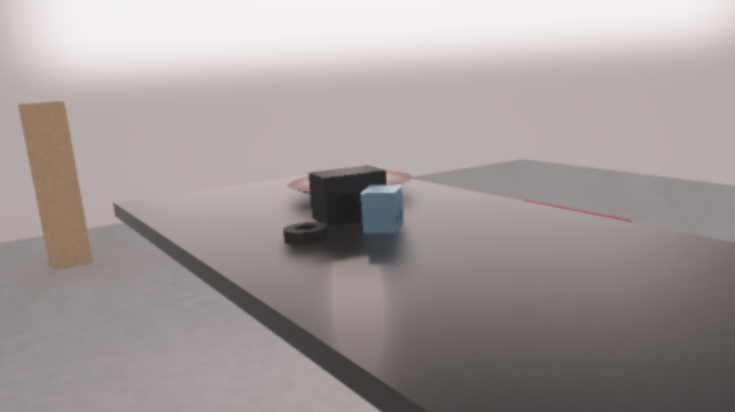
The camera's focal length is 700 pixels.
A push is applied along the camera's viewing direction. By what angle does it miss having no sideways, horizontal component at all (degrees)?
~79°.

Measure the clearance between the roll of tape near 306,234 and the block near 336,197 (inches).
~2 in.

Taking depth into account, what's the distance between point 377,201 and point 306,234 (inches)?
~5 in.

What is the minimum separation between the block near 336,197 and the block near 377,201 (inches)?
~1 in.

